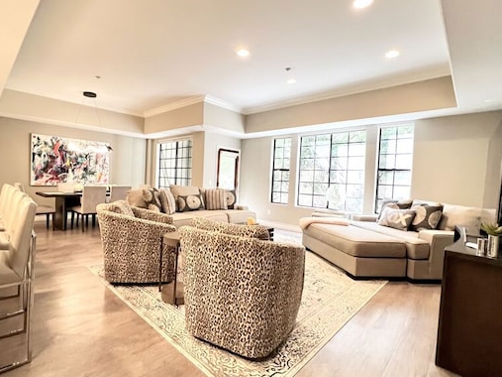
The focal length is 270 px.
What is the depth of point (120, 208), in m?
3.050
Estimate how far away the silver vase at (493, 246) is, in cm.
171.6
